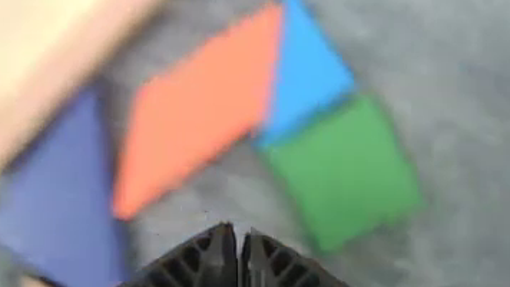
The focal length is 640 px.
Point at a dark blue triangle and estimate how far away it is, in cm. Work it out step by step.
Location: (66, 208)
Endpoints: (30, 146), (127, 233)
Size in pixels = √((127 - 30)² + (233 - 146)²) = 130 px
Physical size ≈ 3.4 cm
Depth = focal length · physical size / size in pixels = 640 · 3.4 / 130 = 16.7 cm
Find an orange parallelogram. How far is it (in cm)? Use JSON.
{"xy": [195, 106], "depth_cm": 17.9}
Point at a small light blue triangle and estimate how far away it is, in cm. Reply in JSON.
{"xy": [310, 66], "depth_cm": 18.6}
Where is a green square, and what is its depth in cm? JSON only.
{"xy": [341, 172], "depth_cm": 18.5}
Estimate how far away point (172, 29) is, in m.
0.187
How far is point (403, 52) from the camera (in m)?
0.200
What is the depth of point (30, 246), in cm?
16.8
